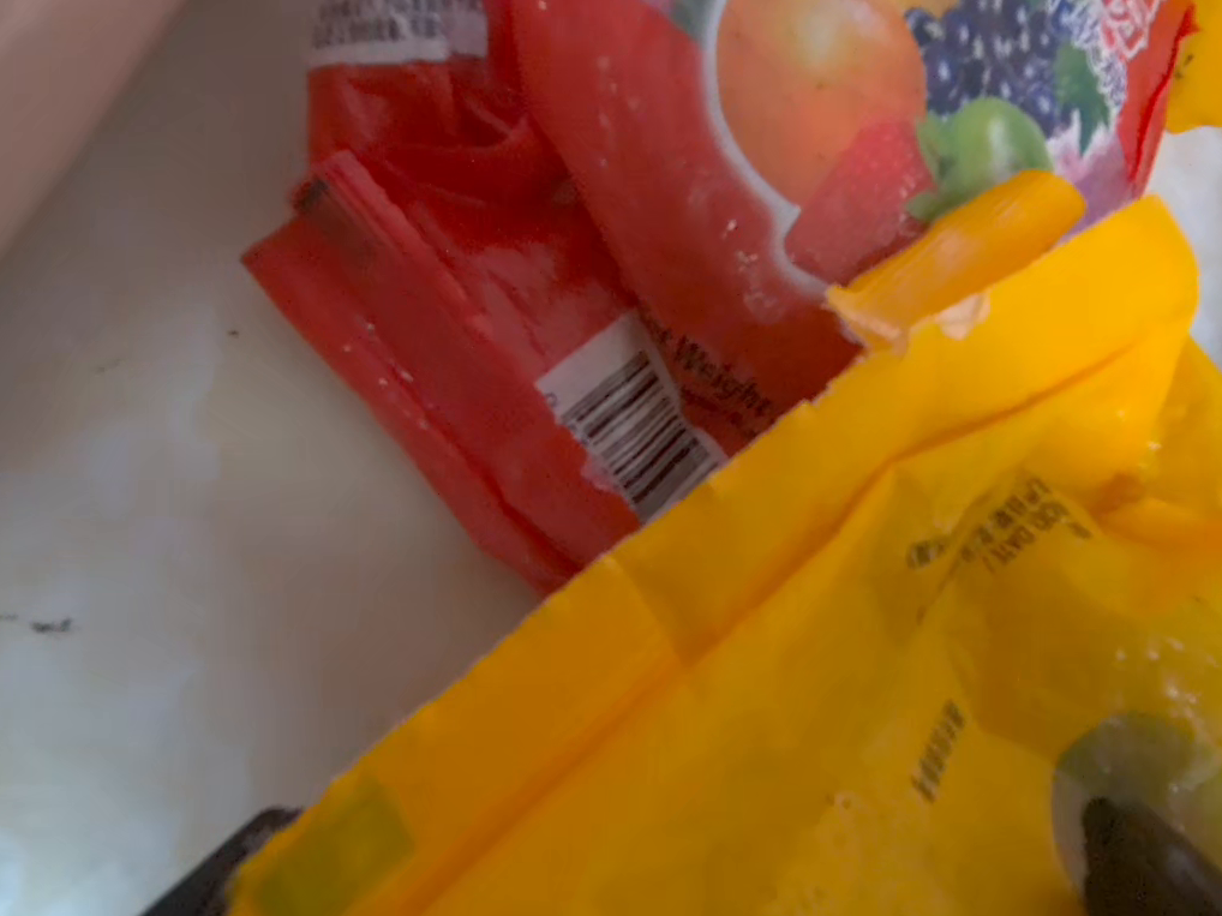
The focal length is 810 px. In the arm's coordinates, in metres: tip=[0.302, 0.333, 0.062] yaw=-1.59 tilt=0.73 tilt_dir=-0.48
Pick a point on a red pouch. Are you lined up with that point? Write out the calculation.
Red pouch: at (676, 107)
Where the gripper would land if lowered vertically: (688, 855)
Gap right in the image ~ -0.002 m
Gap up in the image ~ 0.087 m
Image right, in the arm's axes = (cos(yaw), sin(yaw)) = (cos(-1.59), sin(-1.59)) = (-0.019, -1.000)
Image up, in the arm's axes = (-sin(yaw), cos(yaw)) = (1.000, -0.019)
Move = gap right * image right + gap up * image up = -0.002 * (-0.019, -1.000) + 0.087 * (1.000, -0.019) = (0.087, 0.000) m
Target = tip + move = (0.302, 0.333) + (0.087, 0.000) = (0.389, 0.333) m
Length of the move = sqrt(0.087**2 + 0.000**2) = 0.087 m
Lined up (within 0.02 m)? 0.087 >= 0.02, so no
